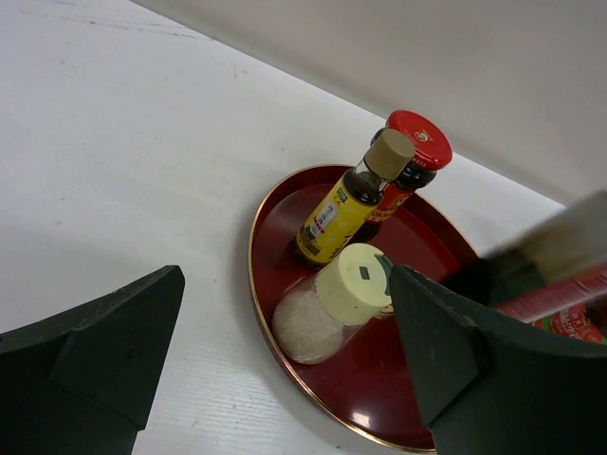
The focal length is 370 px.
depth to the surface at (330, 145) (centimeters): 49.4
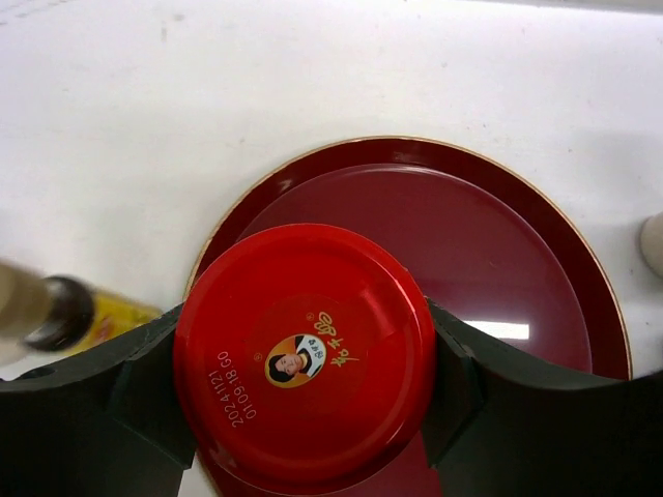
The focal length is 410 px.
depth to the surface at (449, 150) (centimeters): 30.9
